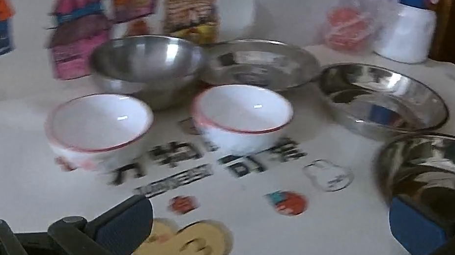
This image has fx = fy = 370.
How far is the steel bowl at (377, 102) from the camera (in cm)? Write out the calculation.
Real span: about 15.0 cm
Edge pixels: (316, 82), (442, 124)
Span in pixels = sqrt((442 - 316)^2 + (124 - 82)^2) = 133 px
Depth = focal length * real span / span in pixels = 370 * 15.0 / 133 = 41.7 cm
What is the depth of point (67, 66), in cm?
37.2
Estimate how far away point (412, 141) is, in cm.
32.5
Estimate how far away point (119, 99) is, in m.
0.310
